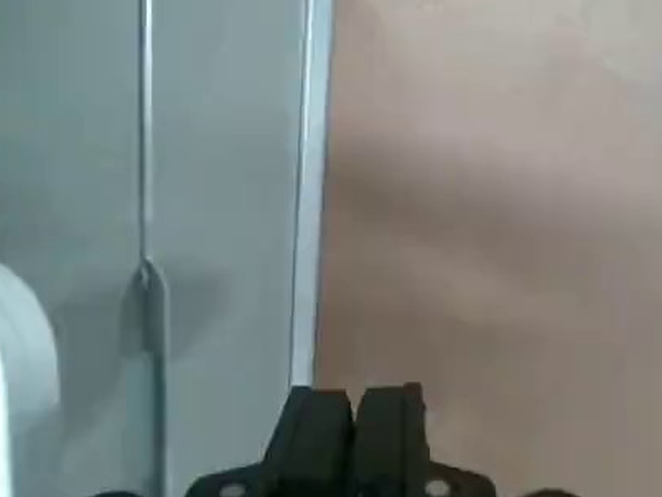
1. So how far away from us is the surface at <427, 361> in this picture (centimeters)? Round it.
36 centimeters
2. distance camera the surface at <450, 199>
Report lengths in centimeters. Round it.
33 centimeters
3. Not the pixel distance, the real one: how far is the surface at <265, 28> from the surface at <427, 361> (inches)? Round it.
8 inches
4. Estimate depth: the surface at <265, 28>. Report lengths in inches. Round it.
10 inches
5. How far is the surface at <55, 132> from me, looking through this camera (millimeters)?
151 millimeters
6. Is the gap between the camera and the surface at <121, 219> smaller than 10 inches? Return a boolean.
true
